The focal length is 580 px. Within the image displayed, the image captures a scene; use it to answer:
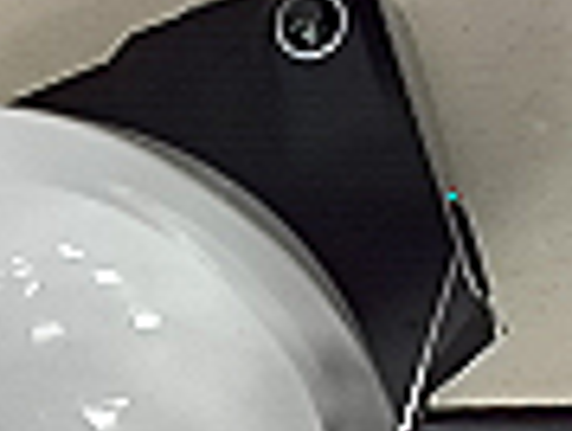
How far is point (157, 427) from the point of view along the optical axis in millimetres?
177

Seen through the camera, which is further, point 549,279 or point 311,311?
point 549,279

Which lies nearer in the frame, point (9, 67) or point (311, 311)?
point (311, 311)

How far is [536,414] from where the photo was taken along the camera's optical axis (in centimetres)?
71.3

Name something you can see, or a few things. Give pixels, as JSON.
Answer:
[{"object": "white bowl", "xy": [28, 350]}]

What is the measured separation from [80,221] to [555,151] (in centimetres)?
62.3

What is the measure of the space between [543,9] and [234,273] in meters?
0.617

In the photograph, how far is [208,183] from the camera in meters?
0.187

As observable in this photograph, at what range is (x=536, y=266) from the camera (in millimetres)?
682

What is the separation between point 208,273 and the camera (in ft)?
0.605

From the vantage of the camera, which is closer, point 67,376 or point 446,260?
point 67,376

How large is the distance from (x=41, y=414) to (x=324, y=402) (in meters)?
0.088

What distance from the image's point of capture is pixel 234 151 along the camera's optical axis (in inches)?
17.58

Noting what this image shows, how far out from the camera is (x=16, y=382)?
174mm

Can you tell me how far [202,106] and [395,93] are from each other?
148 millimetres

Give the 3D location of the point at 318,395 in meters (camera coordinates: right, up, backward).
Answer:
(0.010, -0.057, -0.184)

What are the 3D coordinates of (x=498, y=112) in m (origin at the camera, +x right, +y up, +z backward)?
(0.243, 0.118, -0.682)

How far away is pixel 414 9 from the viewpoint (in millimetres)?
690
